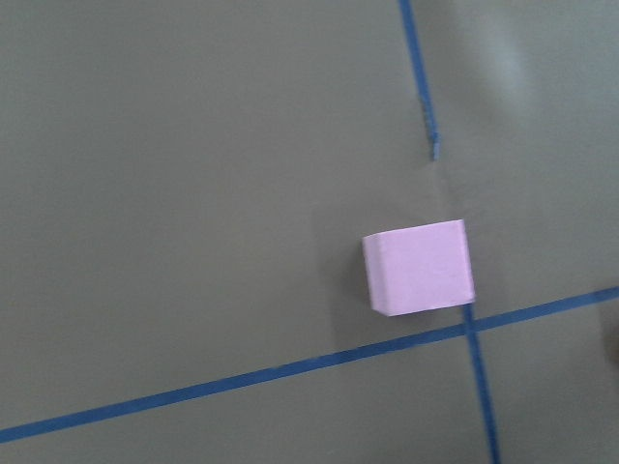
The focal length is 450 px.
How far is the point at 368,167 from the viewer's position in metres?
0.369

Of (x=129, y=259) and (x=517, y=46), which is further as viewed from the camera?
(x=517, y=46)

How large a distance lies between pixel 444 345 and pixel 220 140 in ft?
0.803

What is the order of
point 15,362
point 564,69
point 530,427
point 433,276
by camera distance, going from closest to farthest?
point 433,276 → point 15,362 → point 530,427 → point 564,69

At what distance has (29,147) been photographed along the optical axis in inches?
13.26

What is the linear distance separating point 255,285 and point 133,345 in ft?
0.330

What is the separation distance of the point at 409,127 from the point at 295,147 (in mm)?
98

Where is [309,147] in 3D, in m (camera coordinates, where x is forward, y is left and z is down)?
(0.364, 0.000, -0.071)

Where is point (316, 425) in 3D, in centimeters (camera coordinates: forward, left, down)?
(35.0, -0.5, 14.9)

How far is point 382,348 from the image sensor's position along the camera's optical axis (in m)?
0.360

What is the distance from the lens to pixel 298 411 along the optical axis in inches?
13.74

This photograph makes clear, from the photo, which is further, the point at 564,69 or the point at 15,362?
the point at 564,69

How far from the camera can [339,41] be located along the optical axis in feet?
1.221

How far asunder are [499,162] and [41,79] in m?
0.373

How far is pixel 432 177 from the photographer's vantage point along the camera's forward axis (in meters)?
0.375

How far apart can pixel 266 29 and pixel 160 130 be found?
4.67 inches

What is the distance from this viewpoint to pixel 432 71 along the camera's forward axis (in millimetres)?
381

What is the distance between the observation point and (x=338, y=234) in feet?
1.189

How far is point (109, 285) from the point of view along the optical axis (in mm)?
338

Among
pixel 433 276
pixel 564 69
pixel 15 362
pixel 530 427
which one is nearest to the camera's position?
pixel 433 276

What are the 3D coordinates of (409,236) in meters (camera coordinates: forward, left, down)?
(0.290, -0.064, 0.001)

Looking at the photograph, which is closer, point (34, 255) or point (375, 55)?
point (34, 255)

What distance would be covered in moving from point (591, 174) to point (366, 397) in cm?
27.5
